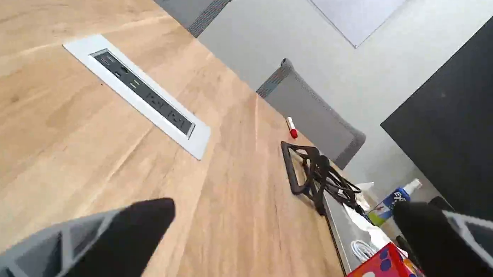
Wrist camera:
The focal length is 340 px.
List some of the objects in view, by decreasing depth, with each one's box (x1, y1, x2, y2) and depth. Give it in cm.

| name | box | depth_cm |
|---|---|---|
| gray mesh chair | [257, 59, 366, 169] | 120.3 |
| table power outlet | [92, 50, 195, 137] | 50.4 |

